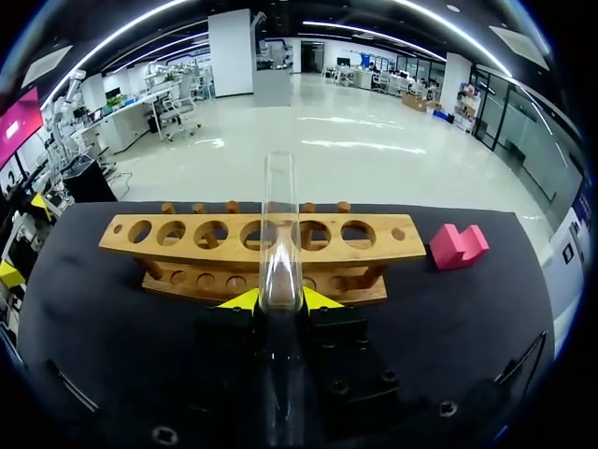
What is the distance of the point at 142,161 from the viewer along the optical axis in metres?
2.003

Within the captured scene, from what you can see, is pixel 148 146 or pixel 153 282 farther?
pixel 148 146

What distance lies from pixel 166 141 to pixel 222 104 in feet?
6.030

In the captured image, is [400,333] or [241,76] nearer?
[400,333]

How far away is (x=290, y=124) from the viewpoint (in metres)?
2.540

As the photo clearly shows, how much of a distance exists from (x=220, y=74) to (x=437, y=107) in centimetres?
590.4

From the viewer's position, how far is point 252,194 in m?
1.513

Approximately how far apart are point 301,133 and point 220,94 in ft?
10.077

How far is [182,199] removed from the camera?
1467mm

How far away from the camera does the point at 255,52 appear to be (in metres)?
3.398

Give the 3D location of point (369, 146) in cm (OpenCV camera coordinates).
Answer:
(101.8, -88.4, 217.7)

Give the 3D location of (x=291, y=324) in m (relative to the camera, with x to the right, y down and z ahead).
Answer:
(0.002, 0.049, 0.082)

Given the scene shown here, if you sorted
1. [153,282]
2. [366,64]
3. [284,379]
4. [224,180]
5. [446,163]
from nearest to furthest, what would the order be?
[284,379] < [153,282] < [224,180] < [446,163] < [366,64]

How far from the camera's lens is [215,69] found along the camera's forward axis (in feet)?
11.318

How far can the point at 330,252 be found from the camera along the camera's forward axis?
0.105 meters

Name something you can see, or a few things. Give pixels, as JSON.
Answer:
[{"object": "clear glass test tube", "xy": [278, 224]}, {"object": "pink block", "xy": [459, 246]}, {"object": "wooden rack", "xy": [261, 246]}]

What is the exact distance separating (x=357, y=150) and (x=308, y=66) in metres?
4.964

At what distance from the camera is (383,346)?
12.8 cm
